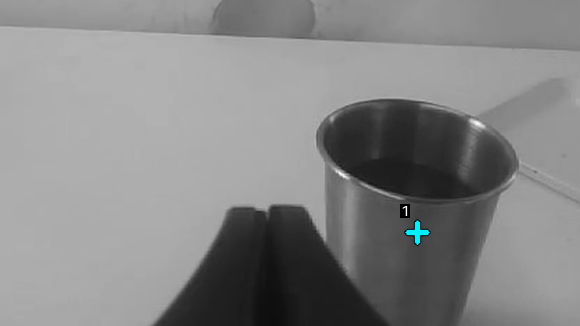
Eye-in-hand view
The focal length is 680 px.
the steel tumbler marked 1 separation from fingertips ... 7 inches
